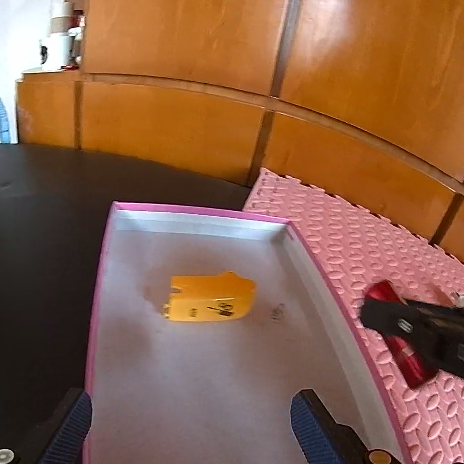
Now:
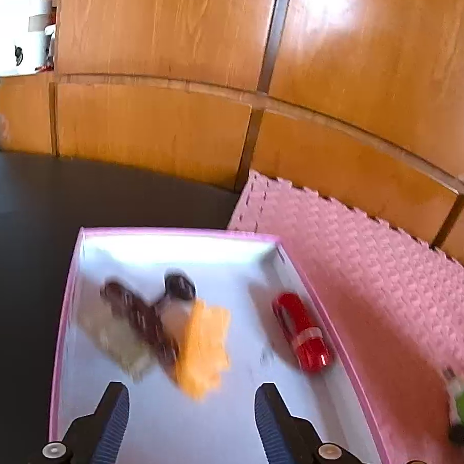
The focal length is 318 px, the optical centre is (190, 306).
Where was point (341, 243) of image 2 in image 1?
[344, 231]
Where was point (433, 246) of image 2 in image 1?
[432, 243]
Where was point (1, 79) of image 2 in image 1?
[25, 75]
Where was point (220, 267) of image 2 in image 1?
[235, 243]
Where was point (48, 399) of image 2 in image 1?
[78, 348]
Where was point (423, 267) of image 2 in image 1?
[421, 259]
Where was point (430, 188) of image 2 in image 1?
[429, 187]
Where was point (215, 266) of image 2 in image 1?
[231, 241]
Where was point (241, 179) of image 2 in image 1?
[253, 175]
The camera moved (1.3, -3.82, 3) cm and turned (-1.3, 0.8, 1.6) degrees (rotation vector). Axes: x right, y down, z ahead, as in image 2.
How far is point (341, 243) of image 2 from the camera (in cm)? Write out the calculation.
In image 1: (344, 231)
Lens distortion: too large to triangulate
Depth ~ 37.3 cm
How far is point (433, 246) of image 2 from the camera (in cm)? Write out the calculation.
In image 1: (432, 243)
Lens distortion: too large to triangulate
Depth ~ 45.0 cm
